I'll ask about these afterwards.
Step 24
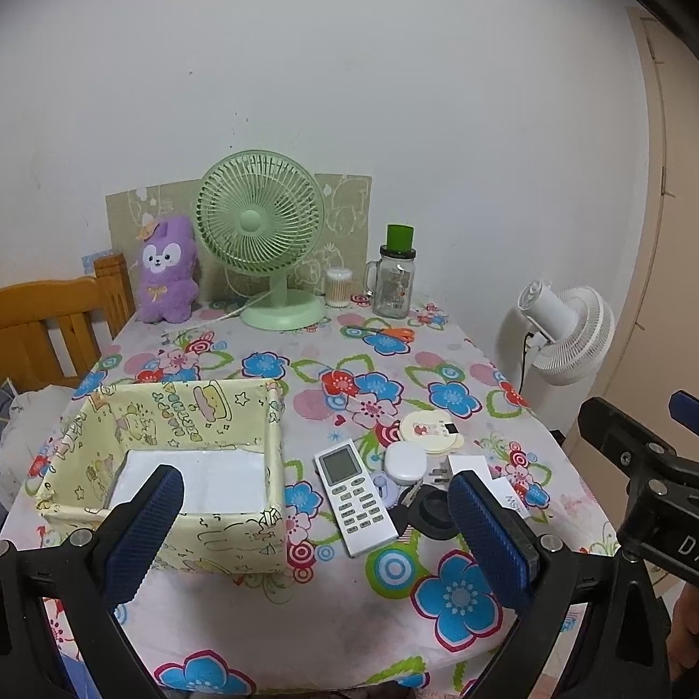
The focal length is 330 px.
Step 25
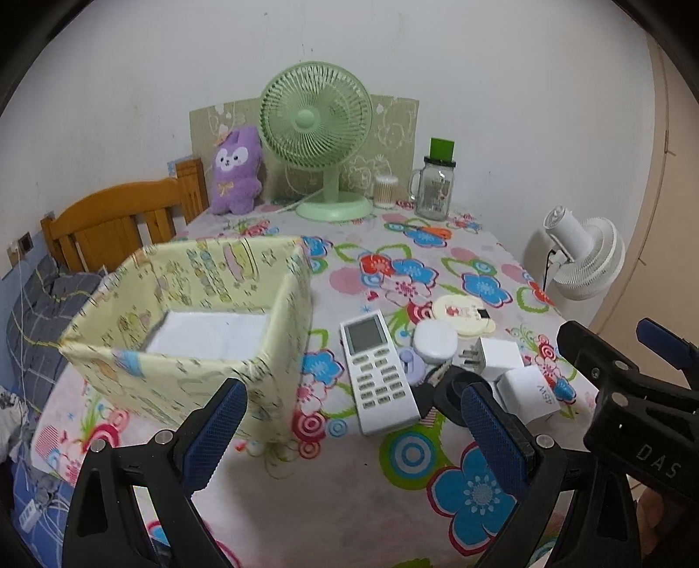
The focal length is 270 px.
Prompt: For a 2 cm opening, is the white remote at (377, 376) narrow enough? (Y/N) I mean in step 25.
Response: N

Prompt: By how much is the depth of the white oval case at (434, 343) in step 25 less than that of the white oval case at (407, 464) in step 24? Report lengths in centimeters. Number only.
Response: 7.6

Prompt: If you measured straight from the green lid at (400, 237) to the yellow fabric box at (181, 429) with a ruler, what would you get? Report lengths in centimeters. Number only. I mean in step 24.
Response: 50.0

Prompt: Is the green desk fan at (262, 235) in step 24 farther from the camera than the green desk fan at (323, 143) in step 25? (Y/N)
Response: Y

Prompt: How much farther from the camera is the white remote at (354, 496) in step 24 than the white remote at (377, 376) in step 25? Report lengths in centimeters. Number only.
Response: 7.6

